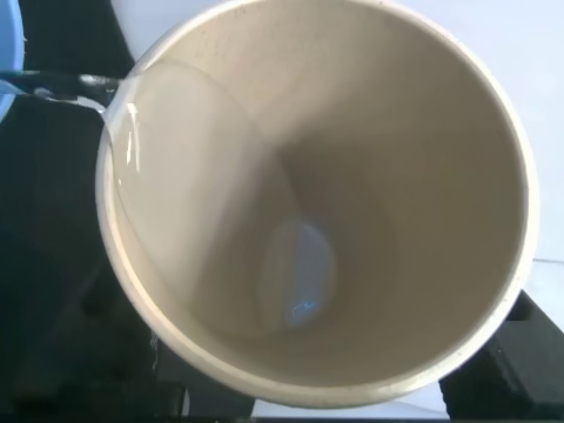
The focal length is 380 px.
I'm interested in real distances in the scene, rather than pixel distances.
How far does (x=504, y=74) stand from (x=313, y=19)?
13.15 inches

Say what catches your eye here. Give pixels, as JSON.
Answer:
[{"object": "cream cup", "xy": [319, 201]}]

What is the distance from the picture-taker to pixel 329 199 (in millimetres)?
133

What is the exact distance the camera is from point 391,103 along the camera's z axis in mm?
99

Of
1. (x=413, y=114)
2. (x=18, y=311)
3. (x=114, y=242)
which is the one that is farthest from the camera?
(x=18, y=311)

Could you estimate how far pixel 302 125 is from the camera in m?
0.12

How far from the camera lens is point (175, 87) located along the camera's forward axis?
0.09 meters

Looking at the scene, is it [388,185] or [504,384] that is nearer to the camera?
[504,384]

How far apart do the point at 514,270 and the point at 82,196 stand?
0.25m

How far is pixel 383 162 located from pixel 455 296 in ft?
0.15

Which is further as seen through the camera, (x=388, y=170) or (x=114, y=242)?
(x=388, y=170)

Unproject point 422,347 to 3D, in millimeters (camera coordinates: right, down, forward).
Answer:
(25, 25, 70)

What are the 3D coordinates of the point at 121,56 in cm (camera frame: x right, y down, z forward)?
(-13.0, -12.5, 30.1)

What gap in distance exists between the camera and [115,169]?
0.222ft

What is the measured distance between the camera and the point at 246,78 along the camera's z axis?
0.10 meters

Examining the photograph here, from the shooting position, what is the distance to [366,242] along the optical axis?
0.410 ft

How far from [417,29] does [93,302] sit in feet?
0.29

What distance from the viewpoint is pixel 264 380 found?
0.06 meters
